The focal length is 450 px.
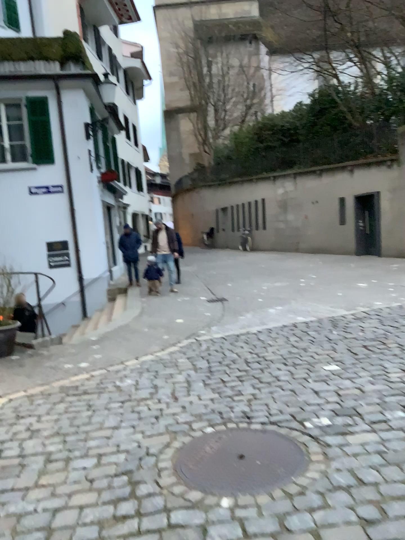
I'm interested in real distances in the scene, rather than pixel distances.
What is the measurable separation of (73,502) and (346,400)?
1.94 metres

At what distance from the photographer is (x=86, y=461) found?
261 cm

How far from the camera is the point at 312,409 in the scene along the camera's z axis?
3090 millimetres

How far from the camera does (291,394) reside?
11.2ft

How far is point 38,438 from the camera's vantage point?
3021mm

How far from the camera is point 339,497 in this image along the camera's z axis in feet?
6.64

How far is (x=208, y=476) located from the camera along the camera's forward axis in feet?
7.54

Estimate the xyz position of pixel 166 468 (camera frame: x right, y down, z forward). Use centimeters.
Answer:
(-19, 111, 242)

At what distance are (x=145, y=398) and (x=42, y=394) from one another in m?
1.02

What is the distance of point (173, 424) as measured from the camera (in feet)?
9.85

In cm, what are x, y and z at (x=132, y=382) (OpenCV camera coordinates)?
(-63, 108, 408)

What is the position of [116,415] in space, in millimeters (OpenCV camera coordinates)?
(-626, 1108, 3264)

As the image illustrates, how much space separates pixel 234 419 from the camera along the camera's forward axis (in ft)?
9.84

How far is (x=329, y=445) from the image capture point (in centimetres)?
254
